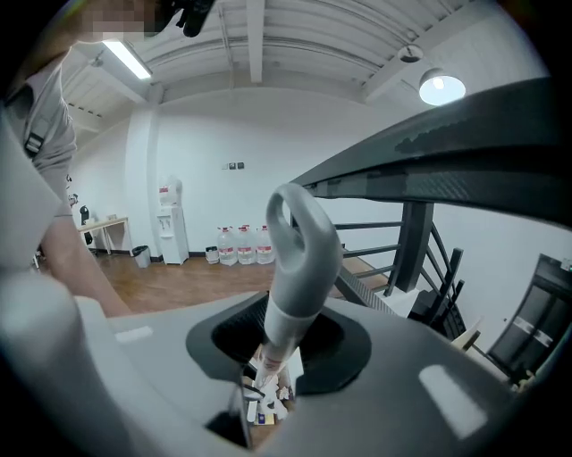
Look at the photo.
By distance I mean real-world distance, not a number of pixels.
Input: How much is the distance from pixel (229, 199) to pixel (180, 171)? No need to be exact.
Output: 0.9 m
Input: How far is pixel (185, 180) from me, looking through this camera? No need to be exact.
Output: 1.7 m
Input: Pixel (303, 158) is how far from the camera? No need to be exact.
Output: 1.9 m
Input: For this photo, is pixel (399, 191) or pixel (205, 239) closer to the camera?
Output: Pixel (399, 191)
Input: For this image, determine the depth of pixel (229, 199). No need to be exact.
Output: 1.9 m
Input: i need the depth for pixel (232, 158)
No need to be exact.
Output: 1.8 m
